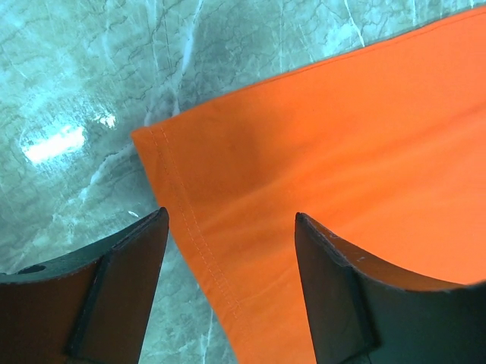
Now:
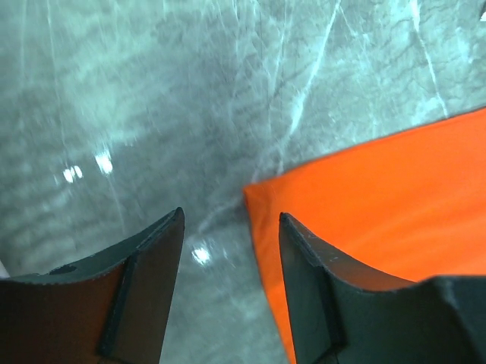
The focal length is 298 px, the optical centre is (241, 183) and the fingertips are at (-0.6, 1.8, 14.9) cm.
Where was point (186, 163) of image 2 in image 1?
[63, 108]
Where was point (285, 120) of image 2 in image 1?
[174, 54]
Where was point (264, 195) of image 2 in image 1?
[161, 138]
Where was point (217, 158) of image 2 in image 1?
[99, 102]
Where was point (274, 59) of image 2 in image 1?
out of view
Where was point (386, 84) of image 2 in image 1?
[291, 10]
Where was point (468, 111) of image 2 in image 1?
[388, 39]
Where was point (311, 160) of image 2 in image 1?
[211, 99]
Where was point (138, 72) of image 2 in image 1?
out of view
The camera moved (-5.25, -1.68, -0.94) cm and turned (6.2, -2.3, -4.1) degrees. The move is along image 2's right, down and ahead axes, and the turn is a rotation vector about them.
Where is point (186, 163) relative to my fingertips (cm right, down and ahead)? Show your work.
Same point in image 1: (63, 108)
Lens distortion: small
With the camera's turn undone = (63, 108) rotated by (-6.2, 2.3, 4.1) degrees = (87, 131)
Shift in x = 87 - 186 = -99 px
Pixels from centre = 87 - 241 = -154 px
Depth = (focal length · move right - pixels from centre · move ahead) / shift = (298 · (-5.25) - (-154) · (-0.94)) / (-99) = (-1564.5 - 144.76) / (-99) = -1709.26 / (-99) = 17.3 cm
Right of the camera = (x - centre x) · depth / focal length = (186 - 241) · 17.3 / 298 = -3.2 cm
Down from the camera = (y - centre y) · depth / focal length = (163 - 183) · 17.3 / 298 = -1.2 cm
Offset = (right, down, depth) - fingertips = (-3.2, -1.2, 17.3) - (-0.6, 1.8, 14.9) = (-2.6, -3.0, 2.4) cm
Would the fingertips close on that exact spot? no
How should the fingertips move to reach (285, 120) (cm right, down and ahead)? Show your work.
Same point in image 1: (174, 54)
Lens distortion: small
With the camera's turn undone = (174, 54) rotated by (-6.2, 2.3, 4.1) degrees = (197, 88)
Shift in x = 197 - 285 = -88 px
Pixels from centre = 197 - 241 = -44 px
Depth = (focal length · move right - pixels from centre · move ahead) / shift = (298 · (-5.25) - (-44) · (-0.94)) / (-88) = (-1564.5 - 41.36) / (-88) = -1605.86 / (-88) = 18.2 cm
Right of the camera = (x - centre x) · depth / focal length = (285 - 241) · 18.2 / 298 = 2.7 cm
Down from the camera = (y - centre y) · depth / focal length = (120 - 183) · 18.2 / 298 = -3.8 cm
Offset = (right, down, depth) - fingertips = (2.7, -3.8, 18.2) - (-0.6, 1.8, 14.9) = (3.3, -5.6, 3.3) cm
Would the fingertips close on that exact spot? no
